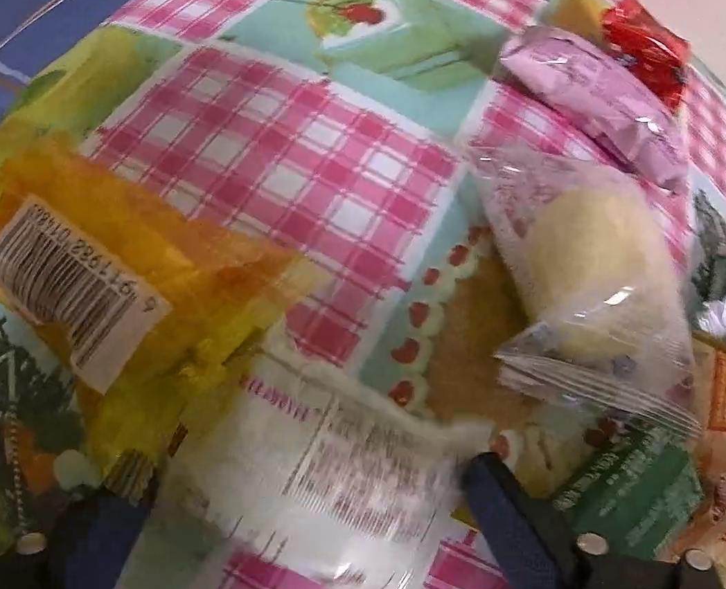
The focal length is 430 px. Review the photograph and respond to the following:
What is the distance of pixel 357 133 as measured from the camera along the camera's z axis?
13.1 cm

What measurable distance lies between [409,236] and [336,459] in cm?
6.4

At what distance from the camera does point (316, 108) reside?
0.13m

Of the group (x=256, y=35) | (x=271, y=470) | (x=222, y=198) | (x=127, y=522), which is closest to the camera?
(x=127, y=522)

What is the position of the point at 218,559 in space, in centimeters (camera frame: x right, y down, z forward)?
(-3.4, 6.4, 8.4)

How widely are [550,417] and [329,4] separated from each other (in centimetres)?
17.9

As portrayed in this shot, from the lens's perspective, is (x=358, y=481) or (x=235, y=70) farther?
(x=235, y=70)

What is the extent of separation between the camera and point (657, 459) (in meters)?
0.09

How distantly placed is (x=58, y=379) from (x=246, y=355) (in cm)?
5.3

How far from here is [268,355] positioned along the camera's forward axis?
0.336 ft

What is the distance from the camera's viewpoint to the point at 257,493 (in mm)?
91

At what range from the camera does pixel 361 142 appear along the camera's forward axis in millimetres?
130

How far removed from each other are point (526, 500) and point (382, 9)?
0.19 meters

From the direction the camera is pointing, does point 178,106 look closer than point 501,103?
Yes

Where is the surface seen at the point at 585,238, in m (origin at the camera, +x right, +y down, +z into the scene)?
(0.051, -0.014, 0.087)

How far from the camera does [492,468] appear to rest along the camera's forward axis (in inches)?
3.56

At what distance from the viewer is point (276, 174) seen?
12.1 centimetres

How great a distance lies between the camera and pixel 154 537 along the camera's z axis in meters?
0.08

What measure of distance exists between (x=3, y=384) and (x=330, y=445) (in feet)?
0.31

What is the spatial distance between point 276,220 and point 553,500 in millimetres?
109

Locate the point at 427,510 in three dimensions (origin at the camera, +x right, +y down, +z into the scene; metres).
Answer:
(0.018, 0.054, 0.097)

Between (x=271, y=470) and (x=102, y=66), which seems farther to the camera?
(x=102, y=66)

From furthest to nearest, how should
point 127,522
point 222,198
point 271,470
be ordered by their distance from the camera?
point 222,198, point 271,470, point 127,522
